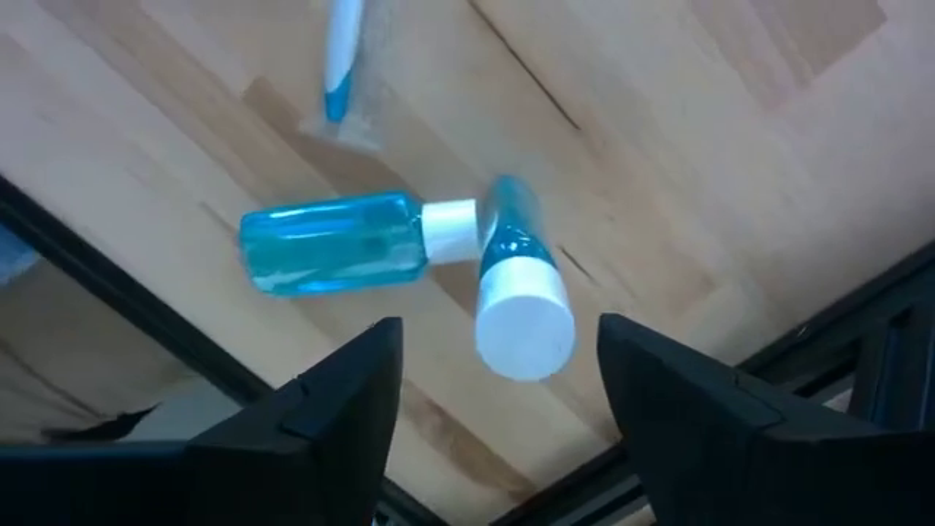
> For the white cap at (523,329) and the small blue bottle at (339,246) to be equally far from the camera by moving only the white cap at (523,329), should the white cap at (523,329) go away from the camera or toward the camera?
Away from the camera
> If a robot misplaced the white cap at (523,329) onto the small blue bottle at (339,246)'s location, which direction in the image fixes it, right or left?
Right
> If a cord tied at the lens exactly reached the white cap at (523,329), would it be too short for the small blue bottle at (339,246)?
Yes
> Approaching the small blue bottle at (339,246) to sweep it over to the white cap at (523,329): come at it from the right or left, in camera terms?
Left
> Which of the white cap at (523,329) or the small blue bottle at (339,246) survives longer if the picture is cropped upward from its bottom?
The small blue bottle
